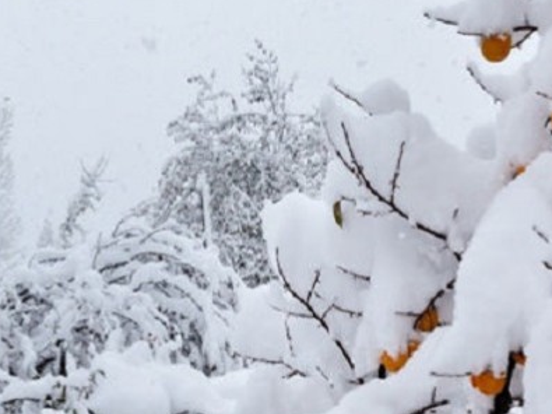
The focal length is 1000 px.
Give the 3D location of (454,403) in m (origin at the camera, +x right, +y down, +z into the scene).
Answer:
(0.25, 0.27, 1.39)

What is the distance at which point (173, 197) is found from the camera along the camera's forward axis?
18.3 m

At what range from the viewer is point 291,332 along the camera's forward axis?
178 cm

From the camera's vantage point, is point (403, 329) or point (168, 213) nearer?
point (403, 329)

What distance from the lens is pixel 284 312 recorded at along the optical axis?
182 centimetres

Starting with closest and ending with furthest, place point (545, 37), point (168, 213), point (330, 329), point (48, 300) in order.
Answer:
point (545, 37), point (330, 329), point (48, 300), point (168, 213)

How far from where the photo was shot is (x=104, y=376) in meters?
2.55

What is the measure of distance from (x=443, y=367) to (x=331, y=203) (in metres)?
0.48

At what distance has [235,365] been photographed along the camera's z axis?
560 cm

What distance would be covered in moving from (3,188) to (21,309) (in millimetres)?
21255

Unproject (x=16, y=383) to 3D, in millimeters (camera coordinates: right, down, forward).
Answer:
(-669, 455, 2597)

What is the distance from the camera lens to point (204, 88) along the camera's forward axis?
18332 mm

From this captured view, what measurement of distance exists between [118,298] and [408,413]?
2.51 metres

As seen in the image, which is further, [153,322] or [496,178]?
[153,322]

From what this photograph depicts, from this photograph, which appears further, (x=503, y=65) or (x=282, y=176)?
(x=282, y=176)

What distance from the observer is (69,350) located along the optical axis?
3842 millimetres

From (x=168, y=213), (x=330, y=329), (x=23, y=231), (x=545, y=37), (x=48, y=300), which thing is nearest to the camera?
(x=545, y=37)

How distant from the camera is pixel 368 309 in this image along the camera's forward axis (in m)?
1.46

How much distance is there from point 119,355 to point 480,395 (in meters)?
1.51

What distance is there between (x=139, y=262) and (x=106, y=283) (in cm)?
21

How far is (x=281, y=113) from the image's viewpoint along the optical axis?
18.8 m

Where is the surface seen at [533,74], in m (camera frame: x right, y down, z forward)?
(0.33, -0.17, 1.29)

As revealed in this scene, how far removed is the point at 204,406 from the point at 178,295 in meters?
1.71
